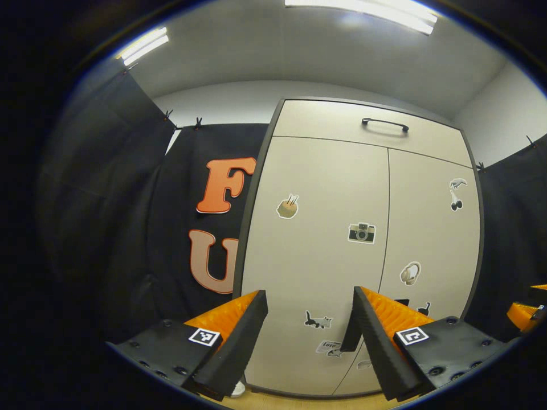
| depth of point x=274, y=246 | 32.1 cm |
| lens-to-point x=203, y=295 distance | 74.8 cm |
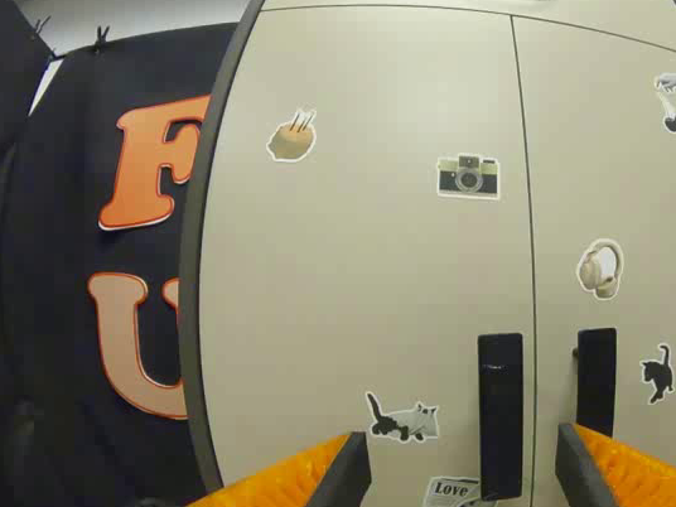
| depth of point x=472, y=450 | 24.9 cm |
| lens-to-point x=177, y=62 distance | 84.6 cm |
